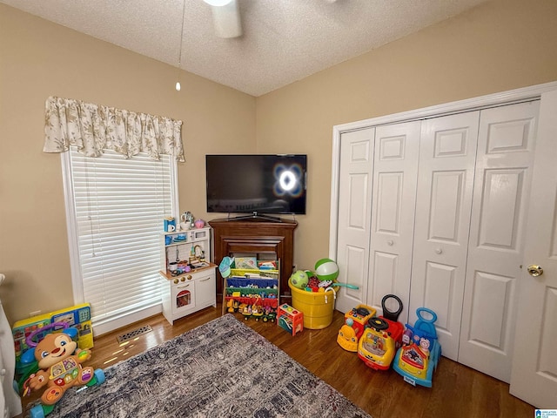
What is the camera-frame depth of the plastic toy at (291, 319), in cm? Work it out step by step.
Edge pixels: (292, 306), (292, 335)
Real size parallel to the image plane: about 29.4 cm
Size in the image = 335 - 306 = 29 px
Focal length: about 220 px
Depth = focal length * real size / size in the image = 220 * 29.4 / 29 = 223.0 cm
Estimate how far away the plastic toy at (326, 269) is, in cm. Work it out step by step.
Edge pixels: (314, 269), (338, 269)
Real size parallel to the image plane: about 25.7 cm
Size in the image = 338 - 314 = 24 px
Depth = focal length * real size / size in the image = 220 * 25.7 / 24 = 235.6 cm
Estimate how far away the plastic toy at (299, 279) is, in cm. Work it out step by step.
Edge pixels: (289, 279), (308, 279)
Real size parallel to the image plane: about 20.6 cm
Size in the image = 308 - 289 = 19 px
Depth = focal length * real size / size in the image = 220 * 20.6 / 19 = 238.5 cm
